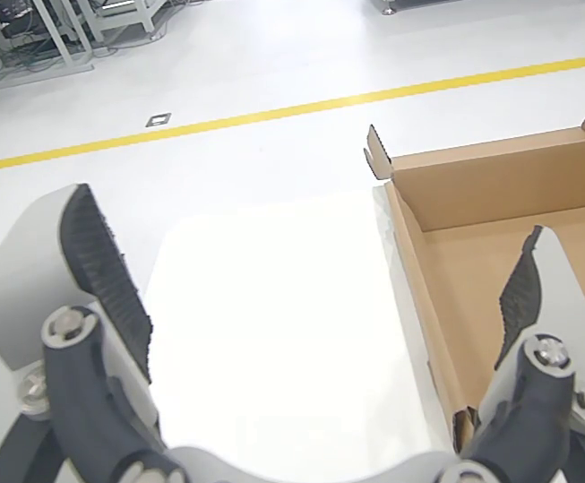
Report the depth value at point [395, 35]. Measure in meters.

2.463 m.

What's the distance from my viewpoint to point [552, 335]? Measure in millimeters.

82 mm.

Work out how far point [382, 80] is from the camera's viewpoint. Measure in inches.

83.4 in.

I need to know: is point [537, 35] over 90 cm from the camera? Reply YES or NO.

YES.

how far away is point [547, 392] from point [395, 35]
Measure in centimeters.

276.5 cm.

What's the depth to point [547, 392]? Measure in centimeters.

7.3 cm.

